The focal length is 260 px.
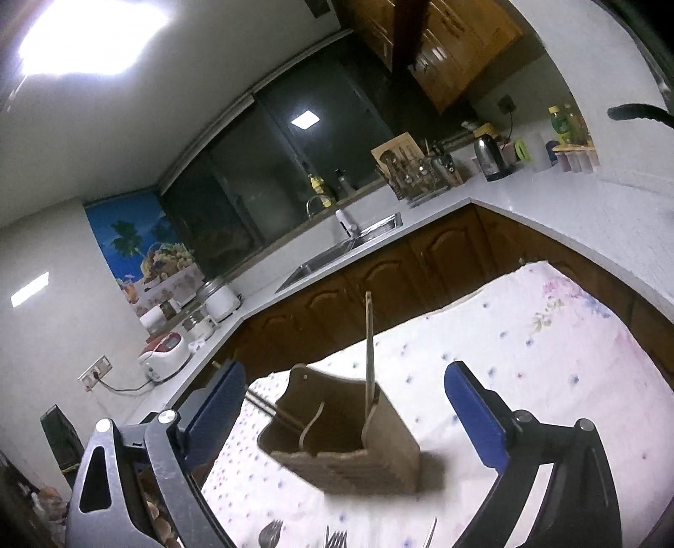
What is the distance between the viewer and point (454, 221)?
1042 mm

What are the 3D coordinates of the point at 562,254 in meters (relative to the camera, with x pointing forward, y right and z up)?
(0.399, 0.474, 0.072)

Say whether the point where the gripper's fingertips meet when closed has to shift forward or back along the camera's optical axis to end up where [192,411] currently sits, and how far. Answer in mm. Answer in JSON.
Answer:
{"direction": "back", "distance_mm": 58}

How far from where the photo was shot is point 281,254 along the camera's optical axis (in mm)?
1835

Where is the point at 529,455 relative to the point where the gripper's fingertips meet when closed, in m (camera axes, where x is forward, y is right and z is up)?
(-0.081, 0.054, -0.013)

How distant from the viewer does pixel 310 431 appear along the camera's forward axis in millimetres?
227

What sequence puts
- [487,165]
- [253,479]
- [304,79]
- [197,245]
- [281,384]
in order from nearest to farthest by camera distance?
1. [253,479]
2. [281,384]
3. [487,165]
4. [304,79]
5. [197,245]

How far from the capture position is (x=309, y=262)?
1.702 meters

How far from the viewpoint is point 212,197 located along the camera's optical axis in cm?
186.0

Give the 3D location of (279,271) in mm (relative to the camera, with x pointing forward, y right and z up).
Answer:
(1884, -460, 121)

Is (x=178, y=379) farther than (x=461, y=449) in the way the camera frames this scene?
Yes

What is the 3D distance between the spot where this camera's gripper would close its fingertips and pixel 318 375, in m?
0.131

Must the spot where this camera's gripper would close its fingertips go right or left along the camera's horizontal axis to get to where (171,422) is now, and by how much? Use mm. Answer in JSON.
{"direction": "left", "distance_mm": 57}

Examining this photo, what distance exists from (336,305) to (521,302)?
98.2 cm

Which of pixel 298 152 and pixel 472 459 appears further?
pixel 298 152

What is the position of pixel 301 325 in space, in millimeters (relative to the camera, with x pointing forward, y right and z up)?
(1375, -215, -203)

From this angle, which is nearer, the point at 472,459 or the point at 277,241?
the point at 472,459

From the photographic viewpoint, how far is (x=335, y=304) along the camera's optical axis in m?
1.289

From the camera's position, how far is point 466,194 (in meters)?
1.023

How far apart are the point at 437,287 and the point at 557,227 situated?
0.786 metres

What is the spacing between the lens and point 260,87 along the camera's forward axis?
1.457m

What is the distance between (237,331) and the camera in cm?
140.3

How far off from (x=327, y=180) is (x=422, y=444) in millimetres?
1713

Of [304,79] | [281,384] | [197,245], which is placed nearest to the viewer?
[281,384]

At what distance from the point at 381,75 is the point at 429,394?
192.3cm

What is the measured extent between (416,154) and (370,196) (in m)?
0.409

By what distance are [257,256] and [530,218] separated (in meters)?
1.772
